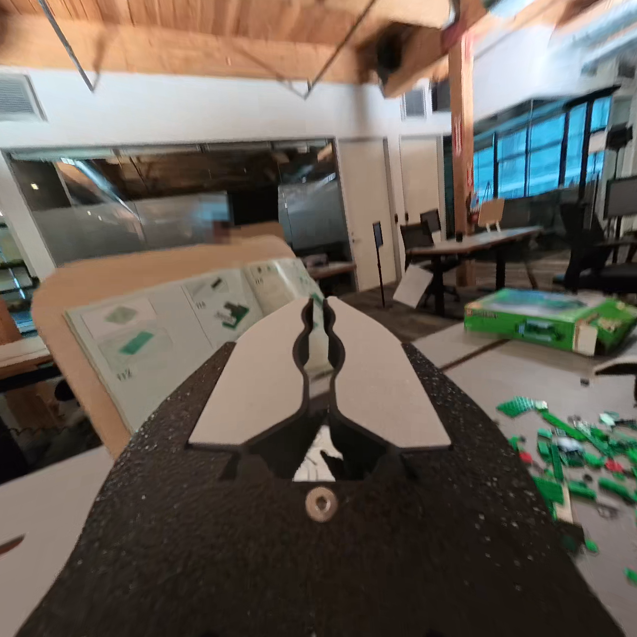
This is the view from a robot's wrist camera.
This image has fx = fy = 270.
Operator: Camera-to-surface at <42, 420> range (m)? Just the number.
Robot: 2.04
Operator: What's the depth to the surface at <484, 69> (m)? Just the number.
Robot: 3.99
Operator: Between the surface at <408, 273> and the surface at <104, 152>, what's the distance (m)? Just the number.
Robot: 3.64
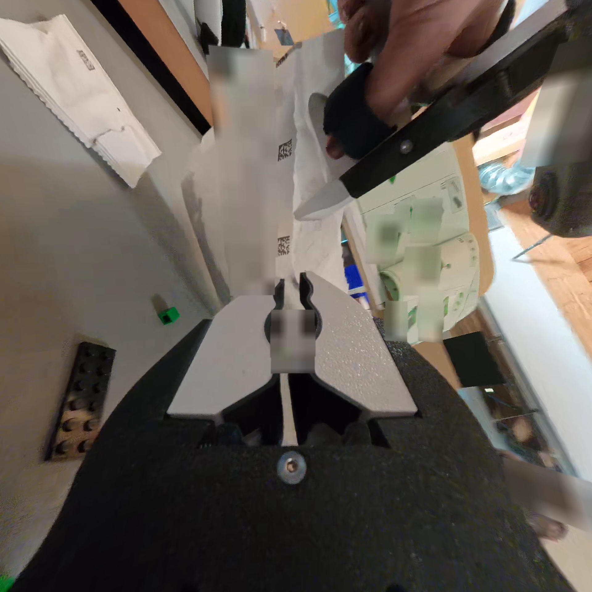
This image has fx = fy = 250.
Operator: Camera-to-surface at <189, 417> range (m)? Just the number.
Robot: 0.06
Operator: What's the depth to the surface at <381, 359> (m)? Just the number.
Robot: 0.08
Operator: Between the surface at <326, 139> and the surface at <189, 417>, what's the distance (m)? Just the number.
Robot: 0.15
